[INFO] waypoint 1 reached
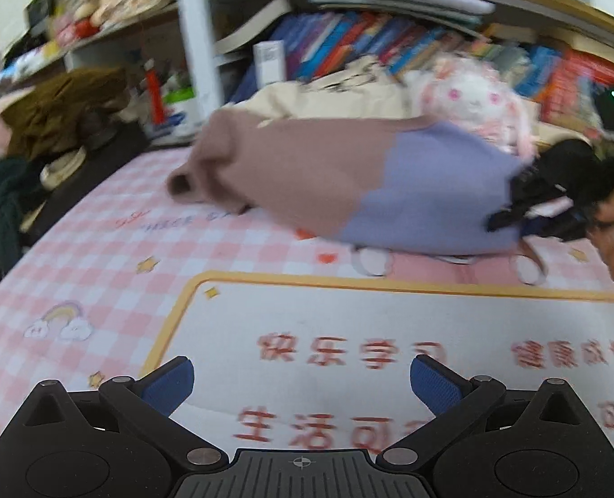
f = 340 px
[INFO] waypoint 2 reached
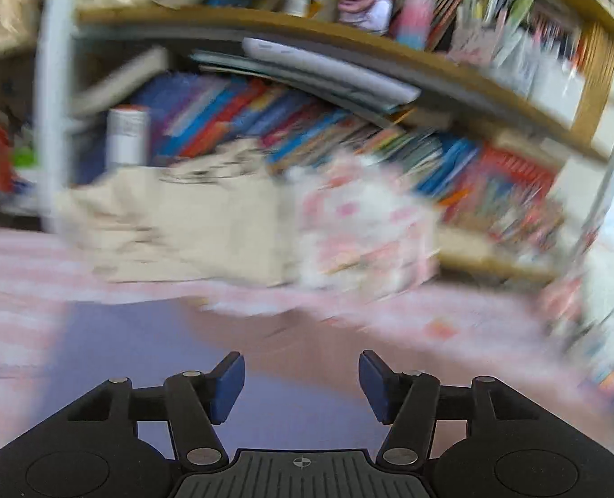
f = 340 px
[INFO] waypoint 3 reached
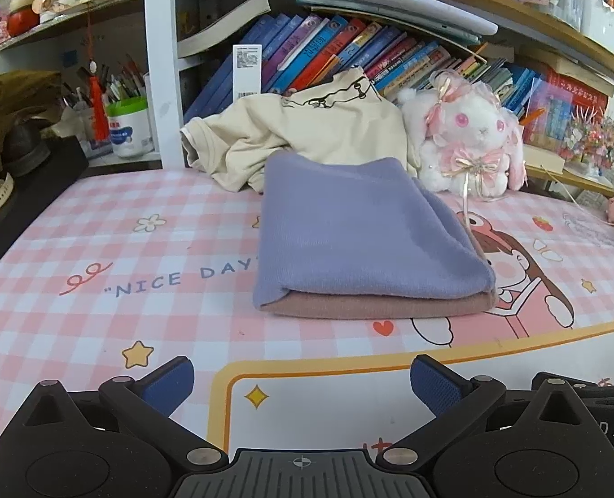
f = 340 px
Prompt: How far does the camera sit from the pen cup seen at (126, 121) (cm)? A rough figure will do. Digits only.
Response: 49

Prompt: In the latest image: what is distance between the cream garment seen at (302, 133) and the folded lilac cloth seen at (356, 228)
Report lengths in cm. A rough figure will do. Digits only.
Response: 21

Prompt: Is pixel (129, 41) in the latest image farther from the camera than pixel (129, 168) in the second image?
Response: yep

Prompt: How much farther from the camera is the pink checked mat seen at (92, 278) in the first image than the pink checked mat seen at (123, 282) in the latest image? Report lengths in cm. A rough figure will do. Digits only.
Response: 5

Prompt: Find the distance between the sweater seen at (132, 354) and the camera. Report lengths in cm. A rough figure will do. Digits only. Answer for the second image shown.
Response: 24

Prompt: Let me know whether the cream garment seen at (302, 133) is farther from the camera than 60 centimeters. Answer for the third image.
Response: nope

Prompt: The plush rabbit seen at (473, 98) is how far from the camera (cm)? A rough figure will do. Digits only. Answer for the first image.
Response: 40

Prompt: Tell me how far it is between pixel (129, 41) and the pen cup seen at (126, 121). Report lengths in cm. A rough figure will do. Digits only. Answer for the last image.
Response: 25

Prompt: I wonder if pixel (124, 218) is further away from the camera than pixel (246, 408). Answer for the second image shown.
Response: yep

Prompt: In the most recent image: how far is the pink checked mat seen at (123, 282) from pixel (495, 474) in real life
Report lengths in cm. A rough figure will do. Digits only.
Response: 31

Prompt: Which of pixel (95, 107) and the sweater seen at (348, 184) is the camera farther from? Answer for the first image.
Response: pixel (95, 107)

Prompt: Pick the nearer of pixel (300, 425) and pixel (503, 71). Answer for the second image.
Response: pixel (300, 425)

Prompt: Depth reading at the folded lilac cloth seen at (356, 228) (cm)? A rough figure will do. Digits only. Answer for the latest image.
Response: 28

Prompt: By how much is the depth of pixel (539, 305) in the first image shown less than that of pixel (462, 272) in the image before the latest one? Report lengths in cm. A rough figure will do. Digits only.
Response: 25

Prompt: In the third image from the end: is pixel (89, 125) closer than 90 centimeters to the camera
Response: yep

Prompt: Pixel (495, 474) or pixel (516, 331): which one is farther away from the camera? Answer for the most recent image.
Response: pixel (516, 331)

